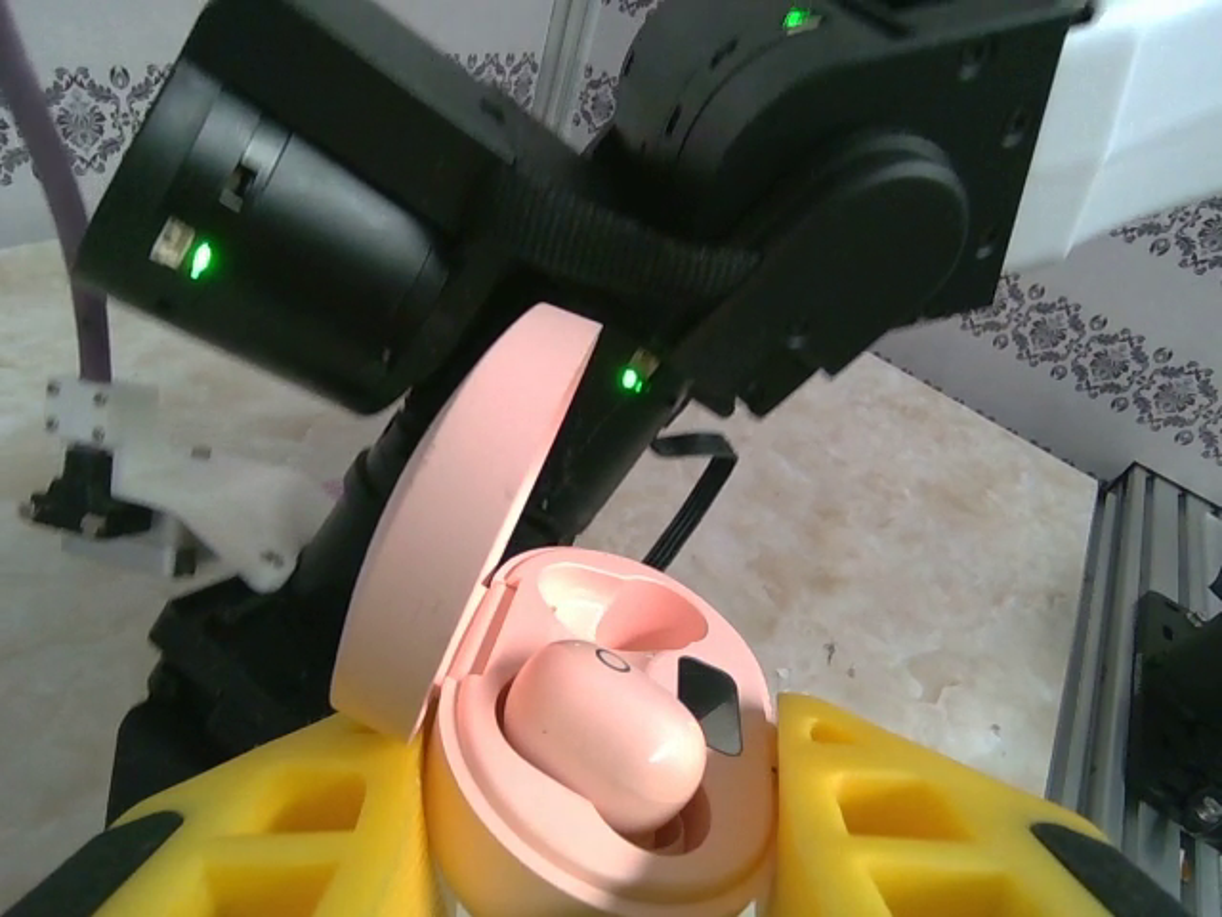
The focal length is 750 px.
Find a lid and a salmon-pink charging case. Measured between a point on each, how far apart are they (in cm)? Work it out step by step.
Lid: at (464, 486), depth ~ 6.9 cm
Salmon-pink charging case: at (443, 629), depth ~ 6.8 cm
Offset in the image plane ~ 1.3 cm
Depth offset = 6.9 - 6.8 = 0.1 cm
Total distance = sqrt(offset in the image plane**2 + depth offset**2) = sqrt(1.3**2 + 0.1**2) = 1.3 cm
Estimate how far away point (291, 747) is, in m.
0.073
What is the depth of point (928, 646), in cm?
45.3
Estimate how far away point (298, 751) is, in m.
0.072
